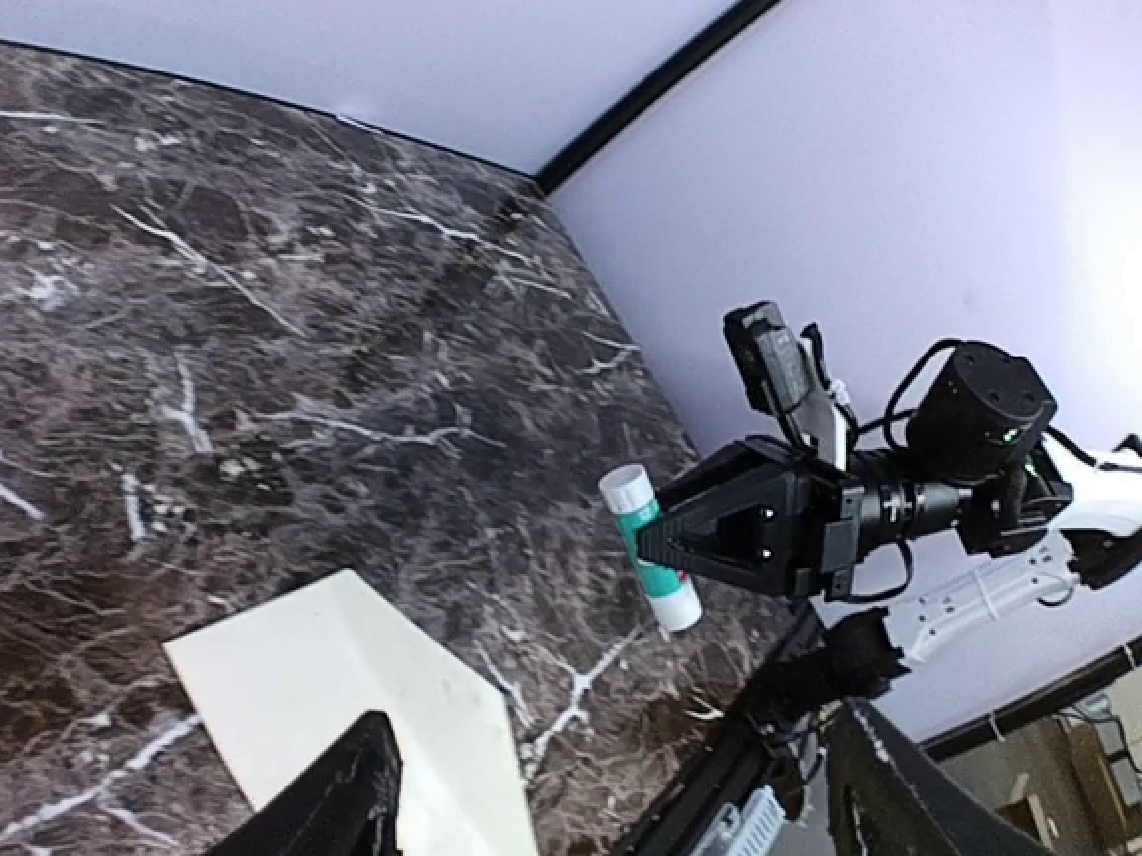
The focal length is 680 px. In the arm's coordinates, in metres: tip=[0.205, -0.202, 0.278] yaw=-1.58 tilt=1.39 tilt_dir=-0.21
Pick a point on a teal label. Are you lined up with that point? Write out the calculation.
Teal label: at (660, 578)
Where the gripper would land if it went straight down: (155, 832)
Gap right in the picture ≈ 0.156 m
Gap up in the picture ≈ 0.158 m
Picture right, in the arm's axes = (cos(yaw), sin(yaw)) = (cos(-1.58), sin(-1.58)) = (-0.009, -1.000)
Picture up, in the arm's axes = (-sin(yaw), cos(yaw)) = (1.000, -0.009)
Move = gap right × picture right + gap up × picture up = 0.156 × (-0.009, -1.000) + 0.158 × (1.000, -0.009) = (0.157, -0.157) m
Target = tip + move = (0.205, -0.202) + (0.157, -0.157) = (0.362, -0.359) m
Distance to move = √(0.157² + (-0.157)²) = 0.222 m
Lined up (within 0.02 m)? 0.222 ≥ 0.02, so no
